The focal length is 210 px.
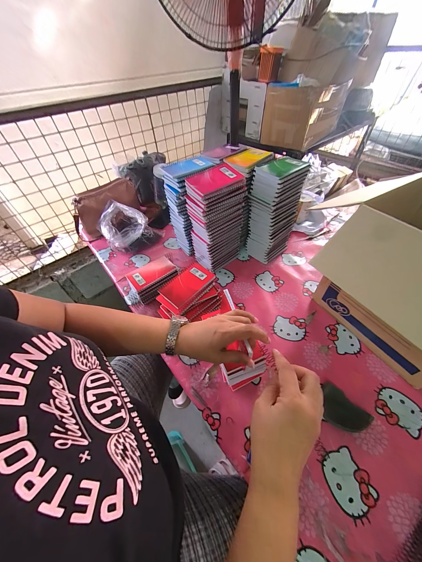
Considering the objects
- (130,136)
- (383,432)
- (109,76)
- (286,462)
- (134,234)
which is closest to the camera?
(286,462)

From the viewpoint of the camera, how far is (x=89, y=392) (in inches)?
8.88

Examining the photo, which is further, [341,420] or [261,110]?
[261,110]

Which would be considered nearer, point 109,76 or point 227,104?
point 227,104

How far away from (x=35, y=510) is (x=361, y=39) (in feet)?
4.898

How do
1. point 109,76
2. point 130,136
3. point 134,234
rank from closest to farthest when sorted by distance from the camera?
point 134,234
point 130,136
point 109,76

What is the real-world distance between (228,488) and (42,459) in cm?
40.3

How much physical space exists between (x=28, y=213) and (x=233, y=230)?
82.8 cm

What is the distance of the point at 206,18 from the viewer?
1.980ft

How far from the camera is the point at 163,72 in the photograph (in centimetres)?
185.1

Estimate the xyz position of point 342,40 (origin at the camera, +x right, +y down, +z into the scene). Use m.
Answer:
(0.505, -0.926, 0.800)

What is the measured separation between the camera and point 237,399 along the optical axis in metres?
0.444

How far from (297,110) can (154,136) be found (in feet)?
2.089

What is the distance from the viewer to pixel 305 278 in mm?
661

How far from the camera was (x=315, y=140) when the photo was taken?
3.148 ft

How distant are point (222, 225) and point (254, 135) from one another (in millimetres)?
765

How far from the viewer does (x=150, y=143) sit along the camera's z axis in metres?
0.984

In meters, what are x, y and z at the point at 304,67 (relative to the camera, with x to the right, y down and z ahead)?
(0.365, -0.828, 0.808)

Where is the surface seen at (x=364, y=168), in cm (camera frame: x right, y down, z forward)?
(109.1, -79.6, 147.1)

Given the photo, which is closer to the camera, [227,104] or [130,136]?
[130,136]

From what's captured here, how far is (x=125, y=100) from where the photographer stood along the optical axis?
2.758 ft

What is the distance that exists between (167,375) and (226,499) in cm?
27.2

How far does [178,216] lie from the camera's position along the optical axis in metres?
0.656
